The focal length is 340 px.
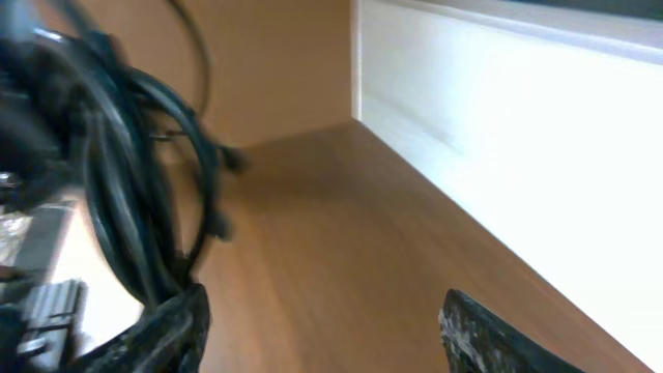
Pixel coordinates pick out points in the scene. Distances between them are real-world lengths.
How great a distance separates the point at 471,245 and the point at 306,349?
36.3 cm

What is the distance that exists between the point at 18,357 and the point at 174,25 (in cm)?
67.2

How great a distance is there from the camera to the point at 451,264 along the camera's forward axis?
60.6cm

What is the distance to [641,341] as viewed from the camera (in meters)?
0.450

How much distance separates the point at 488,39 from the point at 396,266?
415 mm

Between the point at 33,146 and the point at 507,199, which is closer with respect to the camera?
the point at 33,146

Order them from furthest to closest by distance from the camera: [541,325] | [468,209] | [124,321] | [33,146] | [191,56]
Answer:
[191,56] → [468,209] → [124,321] → [541,325] → [33,146]

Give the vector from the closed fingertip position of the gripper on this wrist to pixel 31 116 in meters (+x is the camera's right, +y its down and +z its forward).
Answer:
(-0.095, -0.057, 0.012)

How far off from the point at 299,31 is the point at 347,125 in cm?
32.2

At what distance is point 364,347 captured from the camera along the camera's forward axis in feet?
1.611

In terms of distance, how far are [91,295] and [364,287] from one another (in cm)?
48.0

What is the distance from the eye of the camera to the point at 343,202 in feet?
2.504

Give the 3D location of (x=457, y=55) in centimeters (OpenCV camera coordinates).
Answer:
(23.8, -24.0, 61.9)

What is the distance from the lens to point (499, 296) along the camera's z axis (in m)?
0.547

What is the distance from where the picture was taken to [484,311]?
0.254 feet

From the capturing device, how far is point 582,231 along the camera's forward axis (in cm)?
48.5

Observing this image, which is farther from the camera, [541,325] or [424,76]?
[424,76]

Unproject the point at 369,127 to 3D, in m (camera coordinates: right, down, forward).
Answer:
(0.126, -0.177, 1.045)

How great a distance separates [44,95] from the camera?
108mm

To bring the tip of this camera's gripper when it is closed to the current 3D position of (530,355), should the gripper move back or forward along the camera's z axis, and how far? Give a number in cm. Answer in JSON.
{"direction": "back", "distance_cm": 3.5}

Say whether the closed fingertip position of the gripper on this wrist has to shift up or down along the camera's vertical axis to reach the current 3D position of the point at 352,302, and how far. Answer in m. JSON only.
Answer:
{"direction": "down", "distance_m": 0.158}

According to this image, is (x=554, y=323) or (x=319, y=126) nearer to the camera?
(x=554, y=323)

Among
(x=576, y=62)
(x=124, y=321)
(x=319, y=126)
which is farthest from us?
(x=319, y=126)

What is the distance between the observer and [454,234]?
665mm

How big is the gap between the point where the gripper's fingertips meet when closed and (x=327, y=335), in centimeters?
45.6

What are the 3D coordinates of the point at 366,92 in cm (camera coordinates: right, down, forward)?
(11.1, -27.3, 99.7)

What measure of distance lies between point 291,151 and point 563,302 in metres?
0.699
